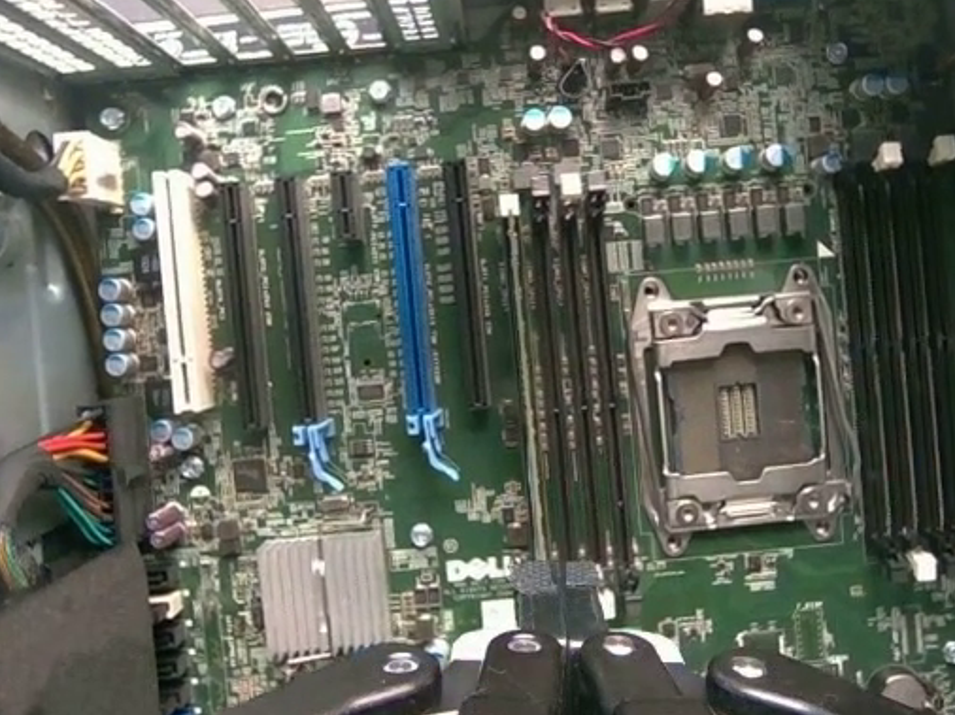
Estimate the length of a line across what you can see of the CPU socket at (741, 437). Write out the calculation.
Actual size ≈ 8.5 cm
Endpoints: (727, 296), (750, 525)
Apparent size = √((750 − 727)² + (525 − 296)²) = 230 px
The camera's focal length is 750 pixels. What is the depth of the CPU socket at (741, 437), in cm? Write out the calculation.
Distance = focal length × actual size / apparent size = 750 × 8.5 / 230 = 27.7 cm
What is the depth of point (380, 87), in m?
0.28
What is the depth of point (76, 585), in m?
0.22
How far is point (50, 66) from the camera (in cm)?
25.6
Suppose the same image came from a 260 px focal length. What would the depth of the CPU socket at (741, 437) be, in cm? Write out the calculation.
Distance = focal length × actual size / apparent size = 260 × 8.5 / 230 = 9.6 cm
